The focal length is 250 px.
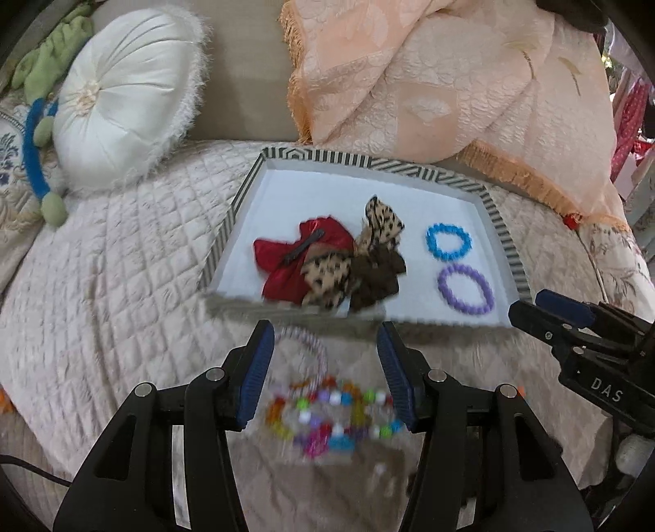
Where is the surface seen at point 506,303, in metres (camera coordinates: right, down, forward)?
(0.213, 0.041, 0.238)

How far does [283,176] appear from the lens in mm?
329

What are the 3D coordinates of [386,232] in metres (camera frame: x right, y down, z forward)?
(0.064, -0.037, 0.251)

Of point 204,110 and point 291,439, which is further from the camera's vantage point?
point 204,110

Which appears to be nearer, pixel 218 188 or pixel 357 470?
pixel 357 470

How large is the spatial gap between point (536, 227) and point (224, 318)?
504 mm

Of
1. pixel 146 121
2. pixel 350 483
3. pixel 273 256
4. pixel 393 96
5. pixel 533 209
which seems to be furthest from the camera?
pixel 533 209

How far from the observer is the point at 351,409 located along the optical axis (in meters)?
0.17

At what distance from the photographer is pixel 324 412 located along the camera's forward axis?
0.563ft

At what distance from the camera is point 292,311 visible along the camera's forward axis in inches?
7.49

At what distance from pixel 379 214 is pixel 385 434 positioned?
0.20m

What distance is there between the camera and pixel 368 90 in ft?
1.01

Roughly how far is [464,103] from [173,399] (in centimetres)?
45.3

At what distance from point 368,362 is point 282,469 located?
11.3 cm

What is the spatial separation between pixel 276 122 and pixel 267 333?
0.43 metres

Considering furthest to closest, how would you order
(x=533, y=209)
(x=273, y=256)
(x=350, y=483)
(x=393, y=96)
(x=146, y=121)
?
(x=533, y=209), (x=393, y=96), (x=146, y=121), (x=273, y=256), (x=350, y=483)

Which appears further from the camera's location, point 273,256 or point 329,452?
point 273,256

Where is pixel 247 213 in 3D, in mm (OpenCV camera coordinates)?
(-90, -65, 284)

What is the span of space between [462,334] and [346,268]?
0.414 ft

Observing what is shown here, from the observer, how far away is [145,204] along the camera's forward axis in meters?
0.29

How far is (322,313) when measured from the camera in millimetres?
187

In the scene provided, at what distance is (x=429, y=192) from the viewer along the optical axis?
33.7cm

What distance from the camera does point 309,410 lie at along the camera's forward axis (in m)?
0.17
